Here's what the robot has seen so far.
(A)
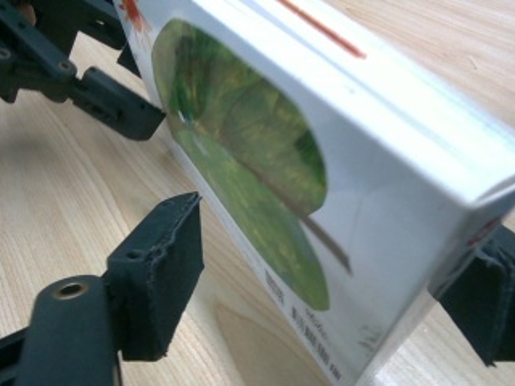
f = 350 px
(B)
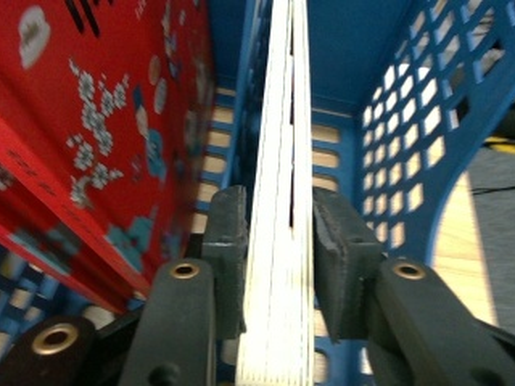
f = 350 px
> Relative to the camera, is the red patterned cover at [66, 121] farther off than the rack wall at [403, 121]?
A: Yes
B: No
B: No
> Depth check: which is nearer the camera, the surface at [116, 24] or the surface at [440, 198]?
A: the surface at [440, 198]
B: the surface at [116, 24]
B: the surface at [116, 24]
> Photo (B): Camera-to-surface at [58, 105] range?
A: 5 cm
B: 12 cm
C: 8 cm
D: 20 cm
C: 8 cm
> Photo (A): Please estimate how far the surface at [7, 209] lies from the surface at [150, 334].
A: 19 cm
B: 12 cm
A: 19 cm
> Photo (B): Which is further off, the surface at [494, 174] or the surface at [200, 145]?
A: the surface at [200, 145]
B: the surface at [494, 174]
B: the surface at [494, 174]
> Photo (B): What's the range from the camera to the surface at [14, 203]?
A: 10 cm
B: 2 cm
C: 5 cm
A: 10 cm
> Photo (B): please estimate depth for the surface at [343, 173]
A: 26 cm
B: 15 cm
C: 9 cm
A: 26 cm
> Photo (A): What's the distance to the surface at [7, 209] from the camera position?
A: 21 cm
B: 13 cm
A: 21 cm
